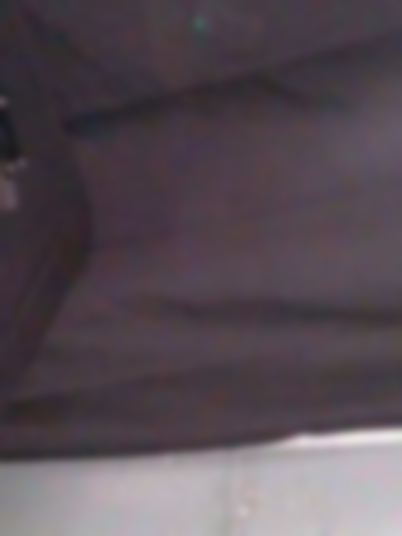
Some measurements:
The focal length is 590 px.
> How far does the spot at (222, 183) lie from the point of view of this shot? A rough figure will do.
approx. 805mm
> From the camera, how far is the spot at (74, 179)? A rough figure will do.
approx. 816mm
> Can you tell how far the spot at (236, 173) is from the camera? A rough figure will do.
approx. 796mm
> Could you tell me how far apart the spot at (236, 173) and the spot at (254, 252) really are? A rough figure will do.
approx. 113mm
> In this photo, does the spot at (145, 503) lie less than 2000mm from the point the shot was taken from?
yep
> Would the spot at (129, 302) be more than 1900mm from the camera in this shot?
nope
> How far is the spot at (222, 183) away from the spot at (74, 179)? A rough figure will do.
approx. 208mm
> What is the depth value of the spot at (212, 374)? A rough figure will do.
approx. 859mm
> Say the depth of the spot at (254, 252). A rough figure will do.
approx. 824mm
